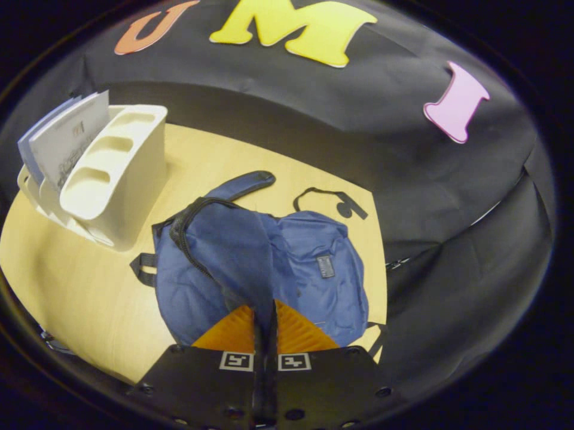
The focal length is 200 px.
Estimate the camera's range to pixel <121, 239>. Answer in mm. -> 254mm.
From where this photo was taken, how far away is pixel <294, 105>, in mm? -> 431mm.
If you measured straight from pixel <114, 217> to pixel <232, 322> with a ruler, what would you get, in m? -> 0.252m.
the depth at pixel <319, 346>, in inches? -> 3.0in.
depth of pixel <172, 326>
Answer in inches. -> 8.7in.
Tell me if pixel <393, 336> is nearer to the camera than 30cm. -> No.
